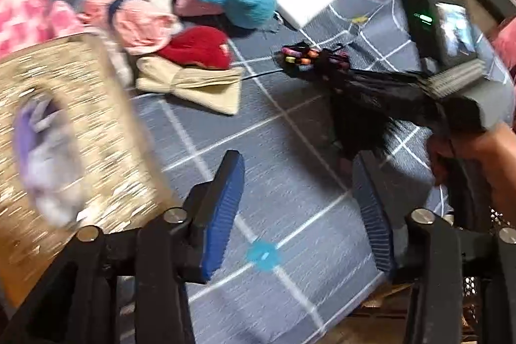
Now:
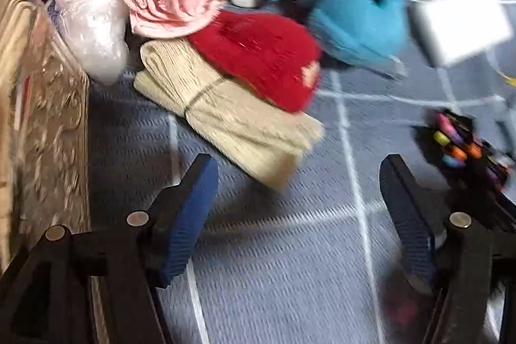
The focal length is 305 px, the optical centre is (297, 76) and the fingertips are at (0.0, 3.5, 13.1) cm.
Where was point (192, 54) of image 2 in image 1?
[163, 59]
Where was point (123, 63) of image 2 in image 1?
[129, 75]
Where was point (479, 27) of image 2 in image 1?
out of view
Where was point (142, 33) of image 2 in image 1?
[140, 53]
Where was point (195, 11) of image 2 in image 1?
[161, 34]
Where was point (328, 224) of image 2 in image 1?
[269, 126]
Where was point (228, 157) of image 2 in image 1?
[201, 104]
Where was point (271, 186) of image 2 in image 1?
[228, 111]
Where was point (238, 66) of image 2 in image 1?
[189, 57]
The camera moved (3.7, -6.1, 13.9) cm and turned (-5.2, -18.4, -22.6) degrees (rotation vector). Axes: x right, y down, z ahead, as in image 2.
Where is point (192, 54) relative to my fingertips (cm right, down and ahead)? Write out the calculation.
Match in image 1: (163, 59)
Lens distortion: too large to triangulate
Depth ≈ 15.4 cm
Right of the camera ≈ -5.6 cm
Down from the camera ≈ -1.1 cm
From the fingertips = (right, down, depth) - fingertips = (-5.6, -1.1, 15.4) - (0.0, 3.5, 13.1) = (-5.6, -4.6, 2.3) cm
Would closing now pinch that exact spot? no
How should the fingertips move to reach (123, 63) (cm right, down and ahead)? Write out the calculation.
Match in image 1: (129, 75)
Lens distortion: noticeable, but triangulation still works here
With the camera's turn undone = (129, 75) rotated by (5.2, 18.4, 22.6) degrees = (254, 9)
Shift in x = 254 - 123 = 131 px
Pixels from centre = 254 - 297 = -43 px
Depth = (focal length × move right - pixels from centre × move ahead) / shift = (305 × 3.7 - (-43) × 13.9) / 131 = (1128.5 - (-597.7)) / 131 = 1726.2 / 131 = 13.2 cm
Right of the camera ≈ -8.6 cm
Down from the camera ≈ -0.6 cm
From the fingertips = (right, down, depth) - fingertips = (-8.6, -0.6, 13.2) - (0.0, 3.5, 13.1) = (-8.6, -4.1, 0.1) cm
Would closing now pinch that exact spot? no
